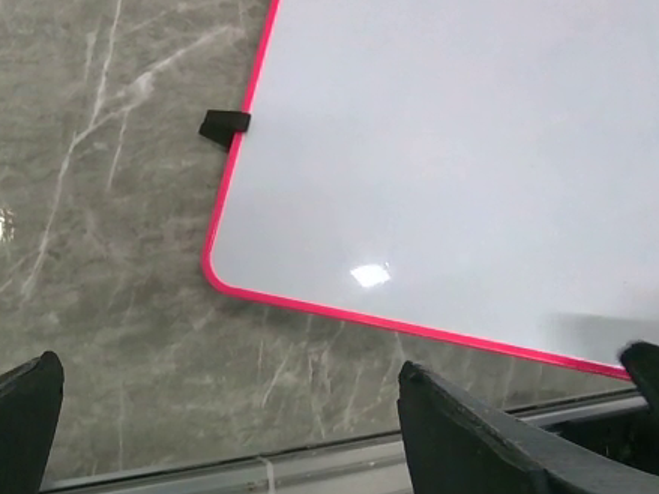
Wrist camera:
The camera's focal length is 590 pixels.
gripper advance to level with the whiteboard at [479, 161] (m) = 0.221
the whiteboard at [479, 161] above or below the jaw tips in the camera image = above
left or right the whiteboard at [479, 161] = right
